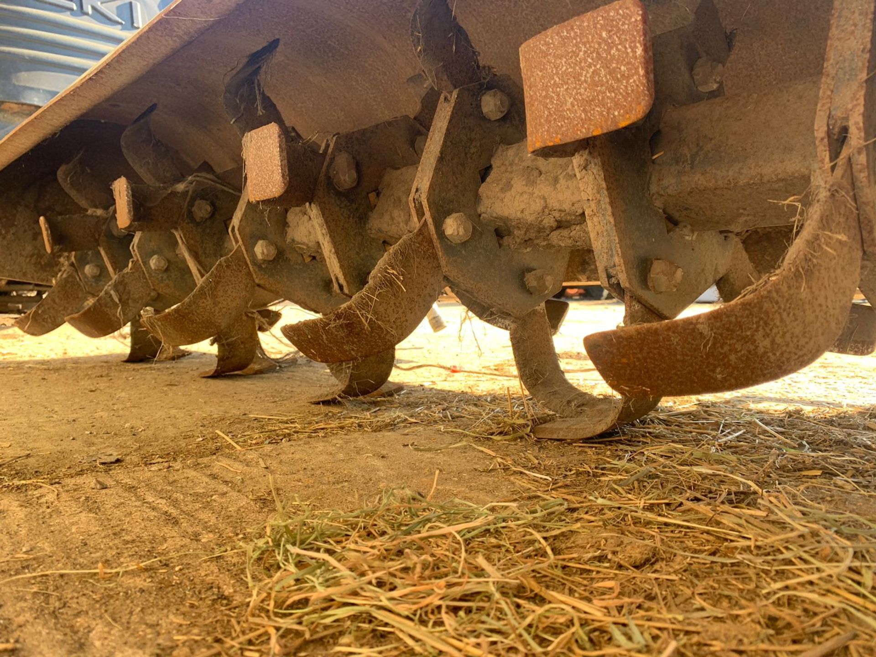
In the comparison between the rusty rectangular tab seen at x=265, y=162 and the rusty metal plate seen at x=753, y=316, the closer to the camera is the rusty metal plate.
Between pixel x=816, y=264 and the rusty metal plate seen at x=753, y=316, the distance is 0.052 m.
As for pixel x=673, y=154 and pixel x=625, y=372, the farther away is pixel x=673, y=154.
